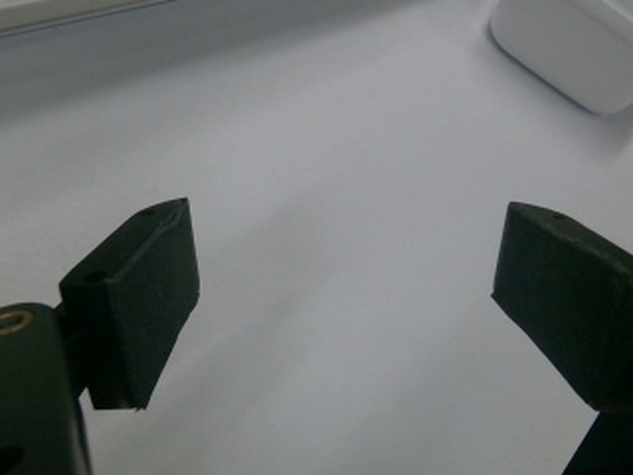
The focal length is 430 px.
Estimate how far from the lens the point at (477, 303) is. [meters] 0.207m
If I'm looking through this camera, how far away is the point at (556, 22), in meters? 0.278m
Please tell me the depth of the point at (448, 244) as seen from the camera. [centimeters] 21.8cm
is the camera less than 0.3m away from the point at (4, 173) yep
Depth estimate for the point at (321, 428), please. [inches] 6.3in
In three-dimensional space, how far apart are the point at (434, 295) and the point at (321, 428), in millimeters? 81mm
